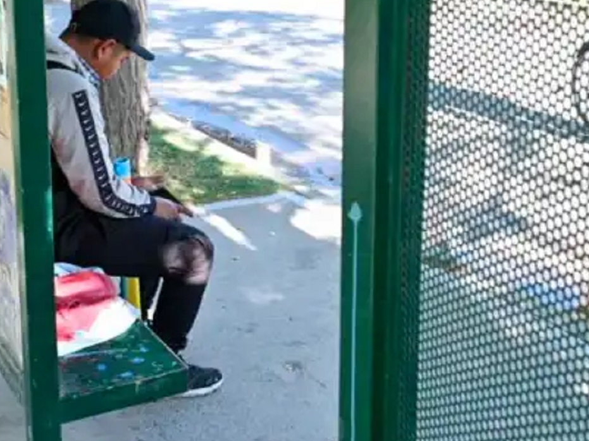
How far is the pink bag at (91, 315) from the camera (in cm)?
310.5
